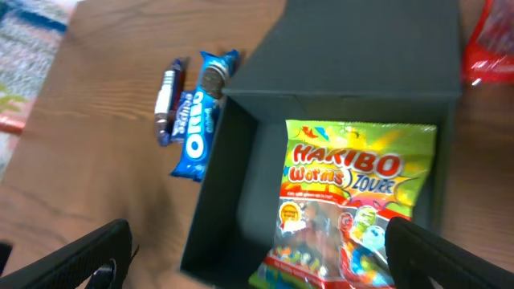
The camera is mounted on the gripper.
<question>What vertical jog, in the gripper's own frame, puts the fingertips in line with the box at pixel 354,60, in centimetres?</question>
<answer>4.2 centimetres up</answer>
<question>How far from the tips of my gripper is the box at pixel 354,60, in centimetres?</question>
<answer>Approx. 19.5 centimetres</answer>
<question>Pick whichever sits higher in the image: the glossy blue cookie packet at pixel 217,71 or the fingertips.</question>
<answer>The glossy blue cookie packet at pixel 217,71</answer>
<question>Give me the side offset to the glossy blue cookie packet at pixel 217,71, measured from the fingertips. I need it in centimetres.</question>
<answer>5.2 centimetres to the left</answer>
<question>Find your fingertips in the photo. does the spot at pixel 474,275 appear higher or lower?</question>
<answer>Lower</answer>
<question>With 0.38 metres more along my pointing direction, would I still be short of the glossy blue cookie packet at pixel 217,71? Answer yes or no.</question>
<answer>No</answer>
